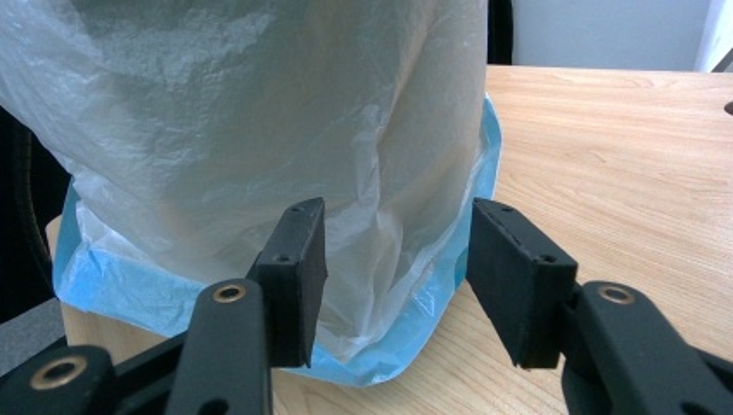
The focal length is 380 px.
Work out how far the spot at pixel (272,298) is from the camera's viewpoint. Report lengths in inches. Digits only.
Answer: 2.9
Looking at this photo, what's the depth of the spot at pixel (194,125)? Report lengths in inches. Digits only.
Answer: 5.2
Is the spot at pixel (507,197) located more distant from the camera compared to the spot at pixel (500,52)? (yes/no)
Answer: No.
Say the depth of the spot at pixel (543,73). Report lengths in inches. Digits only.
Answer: 19.3
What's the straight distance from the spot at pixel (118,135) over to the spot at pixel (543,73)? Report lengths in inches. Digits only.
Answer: 19.9
